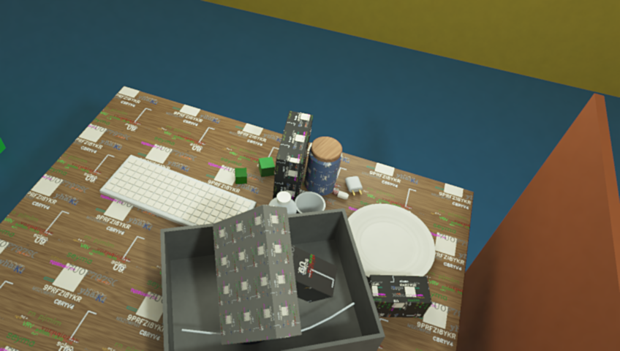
**Along the viewing direction, how far away is the plate @ (392, 240)? I need it in feet. Tell me briefly.**
About 3.9 ft.

**What's the range from the camera to the keyboard @ (172, 194)? I need it in feet. Tell me briefly.**
Roughly 3.9 ft from the viewpoint.

**Give me the depth of the jar @ (323, 165). I need it in feet. Tell me briefly.**
Approximately 3.9 ft.

**Judging from the image, how far is the plug @ (354, 184) from the plate @ (392, 240)? I need it in feet. Tell me briefly.**
Around 0.6 ft, point to point.

**Where along the depth axis is pixel (163, 276), counting from the camera? I need it in feet. Tell me briefly.**
3.1 ft or so.

**Along the viewing direction, how far away is pixel (237, 179)? I need it in feet. Tell me briefly.**
Estimated at 4.1 ft.

